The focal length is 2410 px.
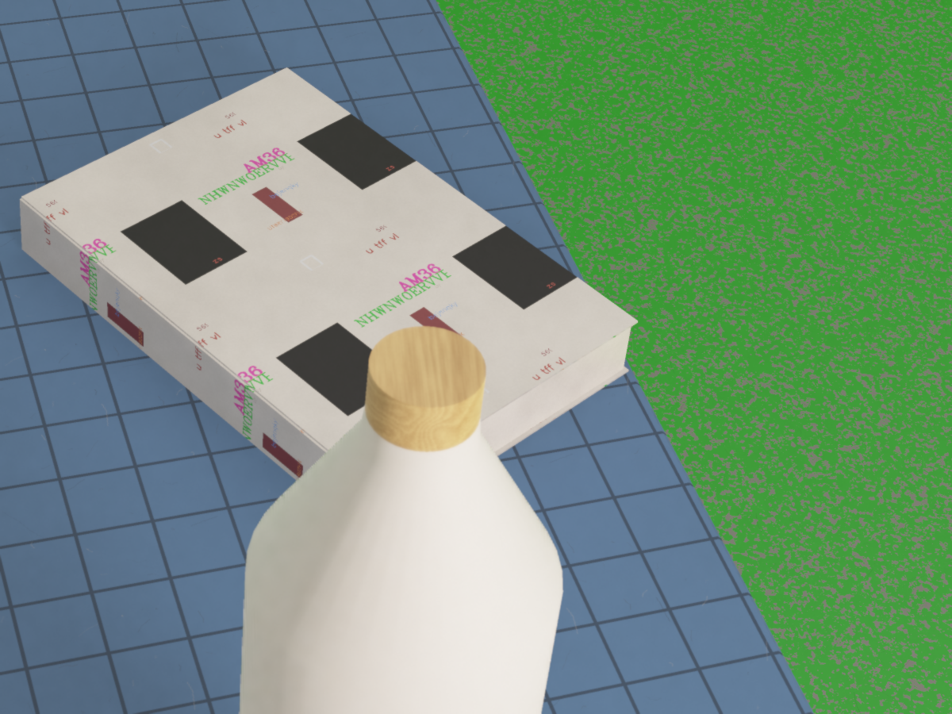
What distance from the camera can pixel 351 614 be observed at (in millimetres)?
630

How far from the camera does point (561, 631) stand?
3.151 ft

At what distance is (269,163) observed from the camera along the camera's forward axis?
3.638 ft

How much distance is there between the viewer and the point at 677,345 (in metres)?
2.367

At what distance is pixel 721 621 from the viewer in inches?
38.28

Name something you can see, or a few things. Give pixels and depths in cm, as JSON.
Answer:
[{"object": "book", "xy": [312, 271], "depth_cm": 105.7}]

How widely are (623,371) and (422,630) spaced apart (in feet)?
1.494

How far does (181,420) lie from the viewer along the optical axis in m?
1.026

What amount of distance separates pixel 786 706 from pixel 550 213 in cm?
158.0

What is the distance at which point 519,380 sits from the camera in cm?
101.9

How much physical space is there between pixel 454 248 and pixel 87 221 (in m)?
0.163

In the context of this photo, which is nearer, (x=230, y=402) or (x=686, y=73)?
(x=230, y=402)

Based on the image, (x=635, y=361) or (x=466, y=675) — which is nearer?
(x=466, y=675)

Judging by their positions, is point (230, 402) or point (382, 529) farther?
point (230, 402)

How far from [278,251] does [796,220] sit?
5.004 feet

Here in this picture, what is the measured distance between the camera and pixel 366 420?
2.033ft

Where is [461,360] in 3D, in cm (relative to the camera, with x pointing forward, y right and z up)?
(61.5, -0.4, -0.1)

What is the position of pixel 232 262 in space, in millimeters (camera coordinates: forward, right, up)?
(1057, -107, 41)
